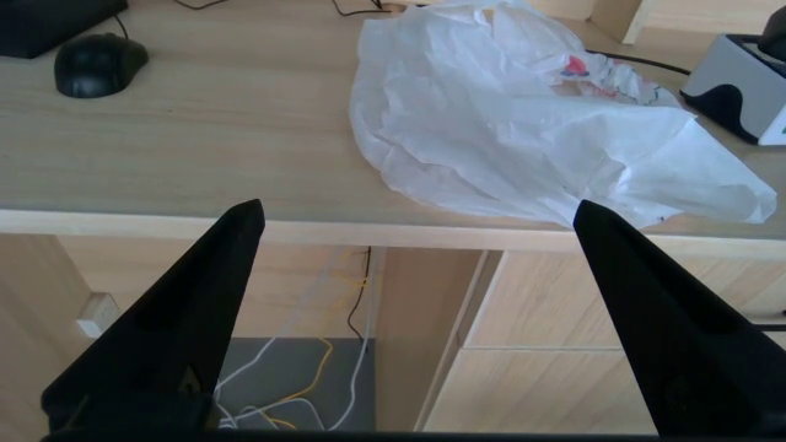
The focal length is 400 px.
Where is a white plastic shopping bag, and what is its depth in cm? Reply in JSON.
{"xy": [516, 111], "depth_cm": 21.4}
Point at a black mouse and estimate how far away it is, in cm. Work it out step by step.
Position in the image: (100, 62)
Edges: (57, 86), (136, 42)
Apparent span = sqrt((136 - 57)^2 + (86 - 42)^2) = 90 px
True span: about 7.9 cm
Distance from the camera = focal length * true span / apparent span = 400 * 7.9 / 90 = 35.1 cm
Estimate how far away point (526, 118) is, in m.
0.212
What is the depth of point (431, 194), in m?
0.283
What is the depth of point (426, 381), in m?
0.514
